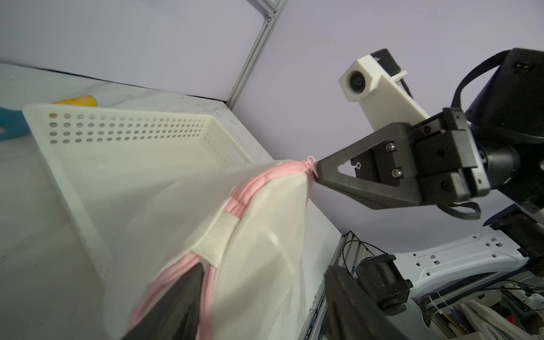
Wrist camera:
Query: Which of these two is further from the camera: the point at column 323, row 124, the point at column 376, row 89?
A: the point at column 323, row 124
B: the point at column 376, row 89
Result: A
Query: distance from the point at column 236, row 133 to the point at column 323, row 124?
A: 11.8 cm
B: 54.1 cm
C: 19.6 cm
D: 32.6 cm
Result: D
Query: Which object lies further away from the lens, the point at column 236, row 133 or the point at column 274, row 154?
A: the point at column 236, row 133
B: the point at column 274, row 154
Result: B
Query: how far is it the point at column 274, row 154 to the point at column 369, row 151
A: 39.7 cm
B: 109.3 cm
C: 65.9 cm
D: 181.4 cm
Result: C
Query: What is the distance between the point at column 161, row 16 and the point at column 376, row 89, measured point to point?
A: 57.1 cm
B: 86.9 cm
Result: A
Query: Distance from camera to the point at column 369, row 151: does it exceed 40 cm?
A: Yes
B: No
Result: B
Query: What's the camera's distance to the point at column 444, row 193?
A: 22.6 cm
B: 37.8 cm
C: 13.5 cm
Result: C
